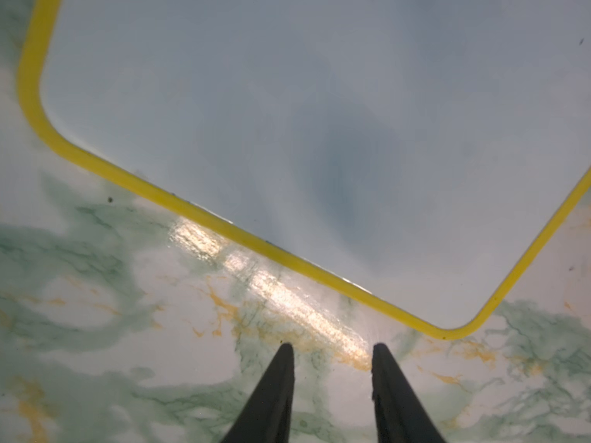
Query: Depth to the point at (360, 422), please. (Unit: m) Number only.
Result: 0.155
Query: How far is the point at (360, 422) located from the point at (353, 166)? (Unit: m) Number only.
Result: 0.143
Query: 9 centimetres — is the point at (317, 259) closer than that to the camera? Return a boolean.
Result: False
